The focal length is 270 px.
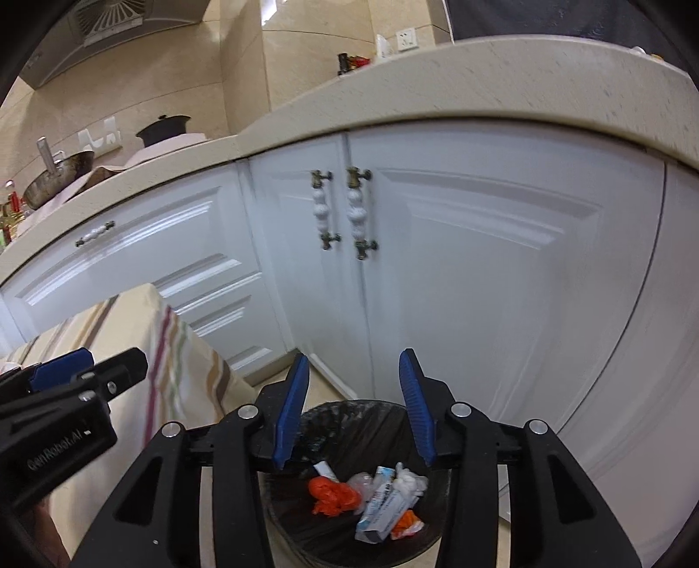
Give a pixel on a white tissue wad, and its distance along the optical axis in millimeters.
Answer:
(409,479), 338 millimeters

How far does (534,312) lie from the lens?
0.20 metres

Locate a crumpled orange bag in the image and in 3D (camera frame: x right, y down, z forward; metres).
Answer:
(332,494), at (-0.030, 0.288, 0.306)

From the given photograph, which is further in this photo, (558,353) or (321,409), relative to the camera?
(321,409)

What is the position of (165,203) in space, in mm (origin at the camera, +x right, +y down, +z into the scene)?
(-435, -210, 485)

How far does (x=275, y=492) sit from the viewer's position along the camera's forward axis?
0.952ft

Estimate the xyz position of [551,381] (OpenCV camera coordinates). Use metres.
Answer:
(0.202, 0.089, 0.208)

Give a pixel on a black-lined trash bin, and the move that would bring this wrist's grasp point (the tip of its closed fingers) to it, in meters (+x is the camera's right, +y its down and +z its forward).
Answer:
(350, 415), offset (-0.006, 0.158, 0.269)

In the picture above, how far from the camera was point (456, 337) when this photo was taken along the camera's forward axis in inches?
11.81

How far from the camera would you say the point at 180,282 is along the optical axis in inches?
22.96

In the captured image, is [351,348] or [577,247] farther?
[351,348]

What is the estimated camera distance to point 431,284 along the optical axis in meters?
0.30

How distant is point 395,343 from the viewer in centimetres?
40.7

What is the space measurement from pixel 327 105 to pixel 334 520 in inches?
21.48

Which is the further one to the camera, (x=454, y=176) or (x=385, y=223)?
(x=385, y=223)

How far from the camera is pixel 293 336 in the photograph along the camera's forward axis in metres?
0.88

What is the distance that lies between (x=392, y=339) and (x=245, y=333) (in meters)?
0.53

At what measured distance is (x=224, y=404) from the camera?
41.7 cm

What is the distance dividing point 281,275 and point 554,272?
645 millimetres

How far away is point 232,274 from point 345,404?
1.561ft
